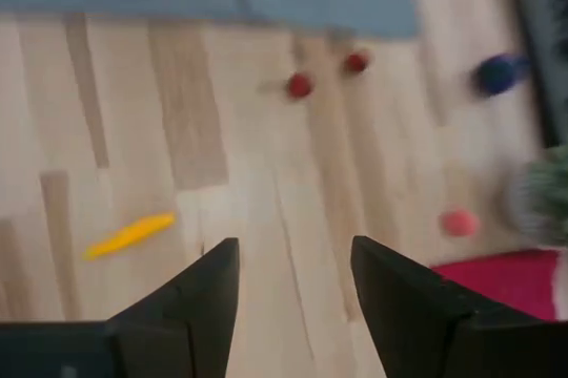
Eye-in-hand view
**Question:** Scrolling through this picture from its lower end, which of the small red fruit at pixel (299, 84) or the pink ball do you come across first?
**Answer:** the pink ball

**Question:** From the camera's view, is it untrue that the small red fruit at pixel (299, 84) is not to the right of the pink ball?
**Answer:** no

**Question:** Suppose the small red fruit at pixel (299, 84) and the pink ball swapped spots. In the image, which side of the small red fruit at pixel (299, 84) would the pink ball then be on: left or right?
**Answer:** left

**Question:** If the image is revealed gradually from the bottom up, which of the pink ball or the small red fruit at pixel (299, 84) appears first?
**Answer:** the pink ball

